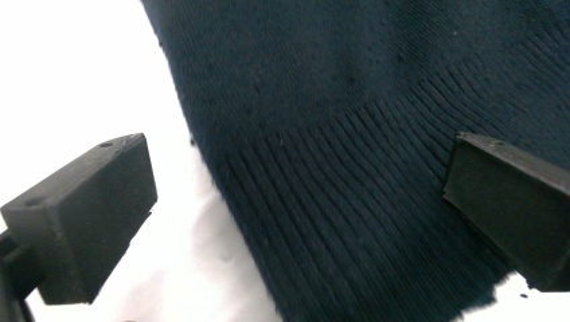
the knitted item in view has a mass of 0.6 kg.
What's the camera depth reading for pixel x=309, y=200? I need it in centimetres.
9
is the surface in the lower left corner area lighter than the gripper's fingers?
yes, the surface there is much lighter than the fingers.
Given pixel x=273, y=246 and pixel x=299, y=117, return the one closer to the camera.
pixel x=273, y=246
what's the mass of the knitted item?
its mass is 0.6 kg.
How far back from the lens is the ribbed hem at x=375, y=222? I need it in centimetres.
9
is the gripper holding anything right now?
no, its jaws are open and it doesn't seem to be gripping anything.
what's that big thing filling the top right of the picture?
it's a dark navy piece of knitted fabric, maybe part of a garment.
